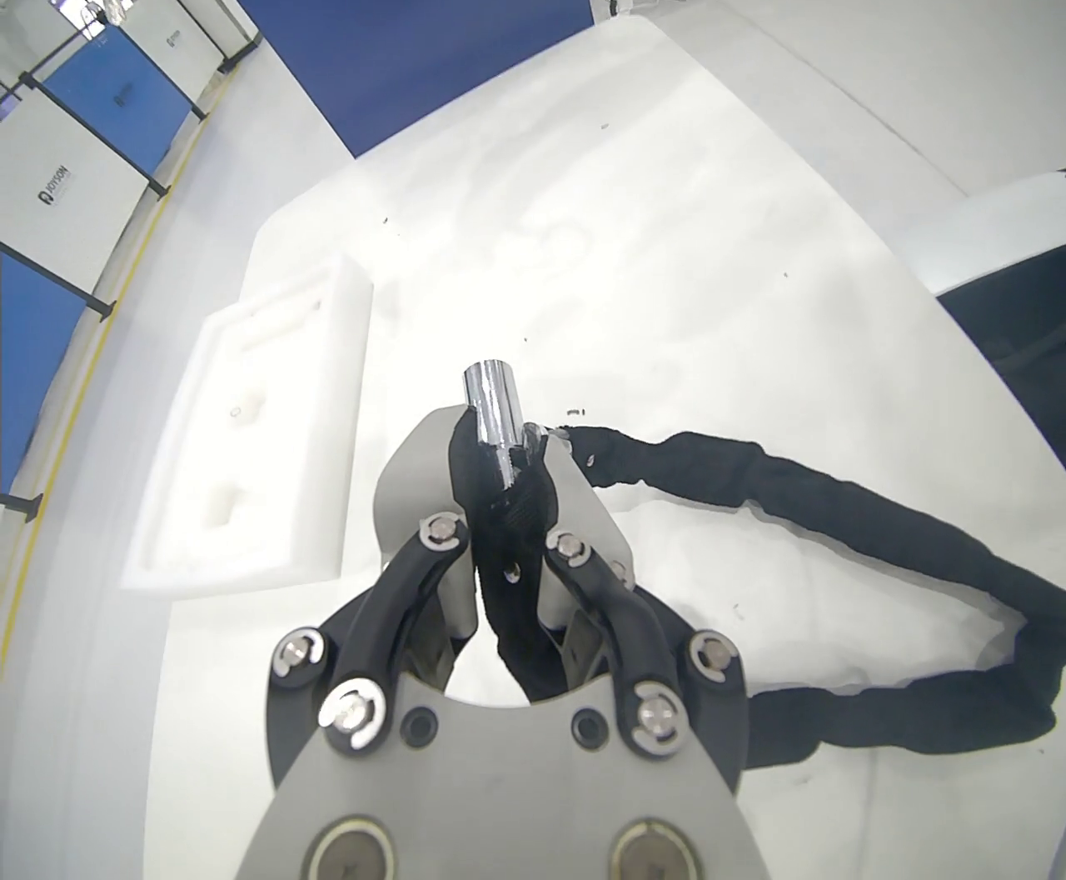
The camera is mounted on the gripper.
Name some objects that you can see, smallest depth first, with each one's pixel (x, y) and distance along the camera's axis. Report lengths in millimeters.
1. white foam tray: [247, 487]; 312 mm
2. blue barrier panel: [373, 68]; 517 mm
3. blue barrier panel: [107, 82]; 2777 mm

